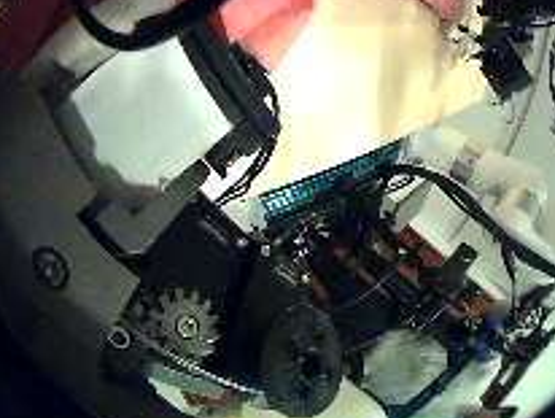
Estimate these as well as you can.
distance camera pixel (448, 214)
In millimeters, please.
1245 mm.
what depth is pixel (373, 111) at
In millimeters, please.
222 mm.
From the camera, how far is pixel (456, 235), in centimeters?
121.7 cm.
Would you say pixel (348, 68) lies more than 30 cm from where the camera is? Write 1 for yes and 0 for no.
0
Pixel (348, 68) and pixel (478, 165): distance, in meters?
0.319 m.
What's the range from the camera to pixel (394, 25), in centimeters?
13.6 cm.
